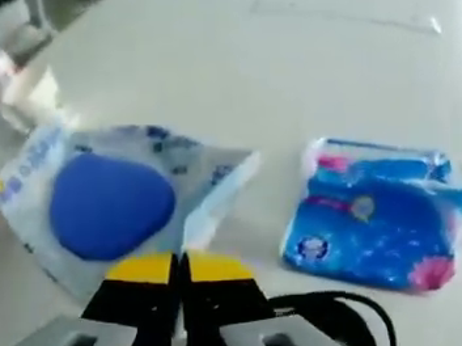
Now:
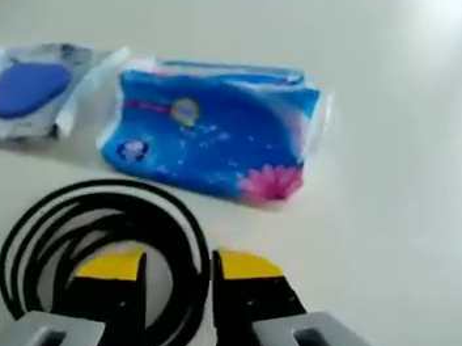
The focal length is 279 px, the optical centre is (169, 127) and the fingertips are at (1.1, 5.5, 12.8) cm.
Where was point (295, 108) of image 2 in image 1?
[453, 205]
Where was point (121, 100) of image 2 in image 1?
[304, 197]
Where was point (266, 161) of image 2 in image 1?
[425, 254]
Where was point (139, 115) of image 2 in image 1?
[316, 212]
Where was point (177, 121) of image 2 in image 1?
[354, 217]
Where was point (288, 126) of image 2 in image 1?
[445, 221]
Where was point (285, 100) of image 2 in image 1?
[446, 197]
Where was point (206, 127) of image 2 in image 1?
[377, 223]
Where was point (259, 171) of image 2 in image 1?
[420, 263]
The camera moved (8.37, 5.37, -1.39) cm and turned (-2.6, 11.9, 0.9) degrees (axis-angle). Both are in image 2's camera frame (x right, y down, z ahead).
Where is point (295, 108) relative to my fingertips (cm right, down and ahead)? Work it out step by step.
Match in image 1: (453, 205)
Lens distortion: too large to triangulate
Estimated depth ≈ 15.1 cm
Right of the camera ≈ 7.3 cm
Down from the camera ≈ -1.1 cm
Offset = (right, down, depth) - fingertips = (7.3, -1.1, 15.1) - (1.1, 5.5, 12.8) = (6.2, -6.6, 2.3) cm
Is that point where the fingertips would close? no
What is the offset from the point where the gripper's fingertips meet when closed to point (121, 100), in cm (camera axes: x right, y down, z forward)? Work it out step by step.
Match in image 1: (304, 197)
Lens distortion: too large to triangulate
Estimated depth ≈ 18.9 cm
Right of the camera = (x - centre x) × depth / focal length = (121 - 169) × 18.9 / 279 = -3.3 cm
Down from the camera = (y - centre y) × depth / focal length = (100 - 127) × 18.9 / 279 = -1.8 cm
Offset = (right, down, depth) - fingertips = (-3.3, -1.8, 18.9) - (1.1, 5.5, 12.8) = (-4.4, -7.3, 6.1) cm
Is that point where the fingertips would close? no
